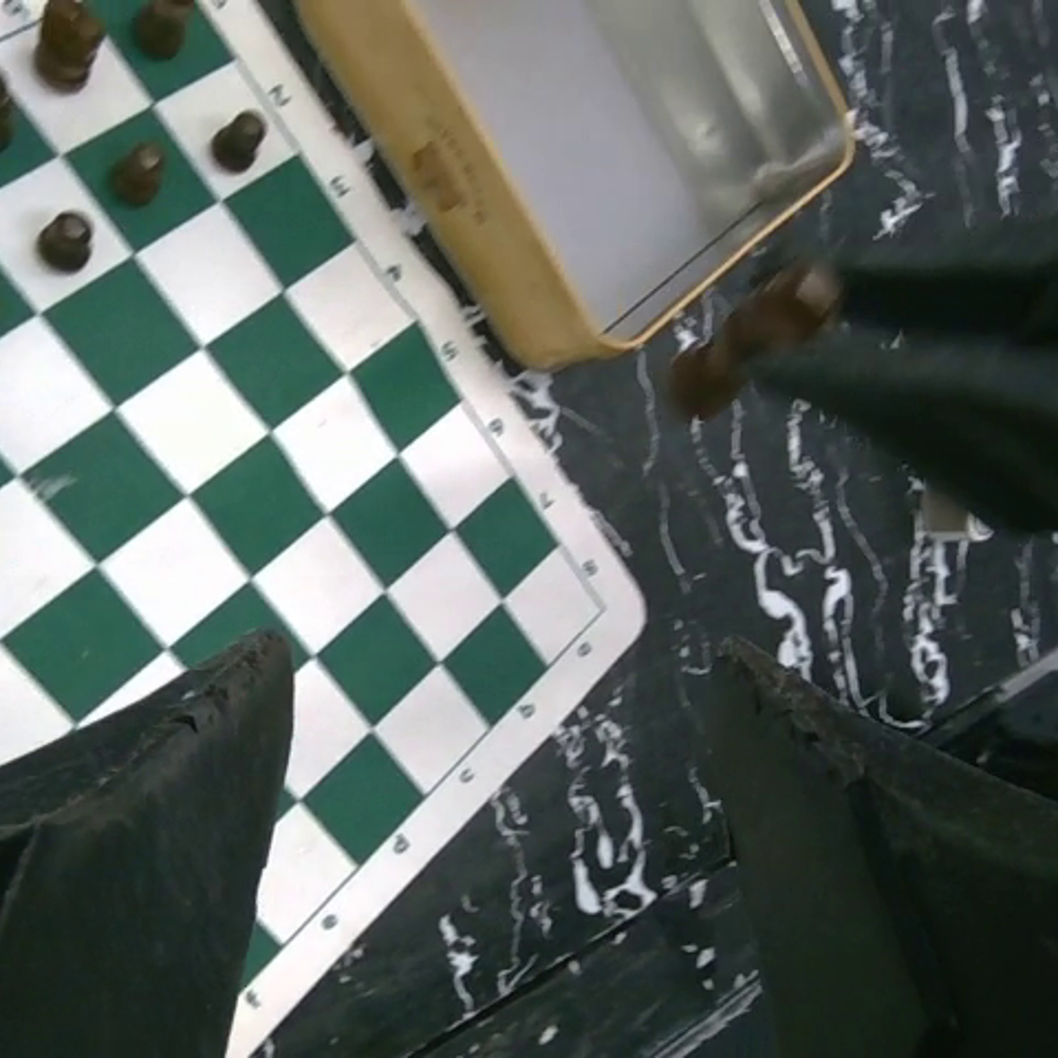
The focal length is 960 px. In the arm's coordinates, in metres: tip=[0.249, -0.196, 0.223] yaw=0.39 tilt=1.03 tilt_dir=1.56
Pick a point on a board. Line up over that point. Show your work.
Board: at (221, 450)
Spot straight below the gripper: (175, 604)
Error right in the image ≈ 0.014 m
Error up in the image ≈ 0.054 m
Image right, in the arm's axes = (cos(yaw), sin(yaw)) = (cos(0.39), sin(0.39)) = (0.925, 0.380)
Image up, in the arm's axes = (-sin(yaw), cos(yaw)) = (-0.380, 0.925)
Move = error right × image right + error up × image up = 0.014 × (0.925, 0.380) + 0.054 × (-0.380, 0.925) = (-0.008, 0.055) m
New position = tip + move = (0.249, -0.196) + (-0.008, 0.055) = (0.241, -0.141) m
Length of the move = √((-0.008)² + 0.055²) = 0.056 m
Lined up before moving (within 0.02 m)? 0.056 ≥ 0.02, so no
